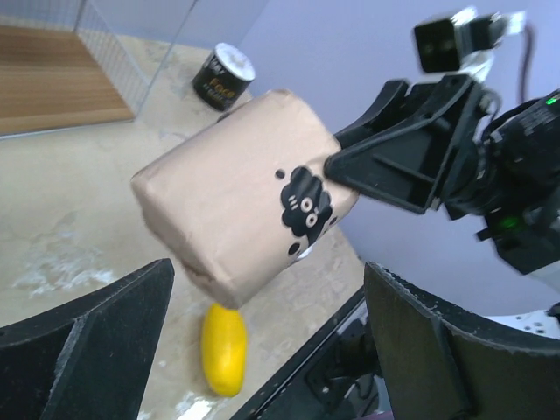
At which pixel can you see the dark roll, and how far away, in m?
[223,78], 0.699 m

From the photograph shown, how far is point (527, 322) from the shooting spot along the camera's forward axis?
0.458 meters

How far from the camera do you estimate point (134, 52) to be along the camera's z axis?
0.685 m

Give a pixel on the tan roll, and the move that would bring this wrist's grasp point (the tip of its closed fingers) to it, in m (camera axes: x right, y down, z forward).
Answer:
(246,197), offset (-0.014, -0.033, 0.045)

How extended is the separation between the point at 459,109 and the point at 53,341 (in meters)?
0.253

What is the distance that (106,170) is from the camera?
20.05 inches

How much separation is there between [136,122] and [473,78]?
53.8 cm

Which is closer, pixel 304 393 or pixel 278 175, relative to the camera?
pixel 278 175

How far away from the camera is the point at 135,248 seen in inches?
18.78

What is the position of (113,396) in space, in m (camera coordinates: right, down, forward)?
(-0.049, 0.052, 0.096)

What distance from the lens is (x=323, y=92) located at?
83.8 cm

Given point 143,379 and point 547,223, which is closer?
point 143,379

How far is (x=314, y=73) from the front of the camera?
2.755 ft

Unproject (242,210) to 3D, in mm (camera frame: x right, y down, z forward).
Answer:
(-24, -1, 192)

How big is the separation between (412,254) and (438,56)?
0.603m

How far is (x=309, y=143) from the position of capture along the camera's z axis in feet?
0.697

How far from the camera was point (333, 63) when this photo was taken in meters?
0.808

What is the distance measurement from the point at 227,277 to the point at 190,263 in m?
0.024

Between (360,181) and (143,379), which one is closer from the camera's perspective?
(143,379)
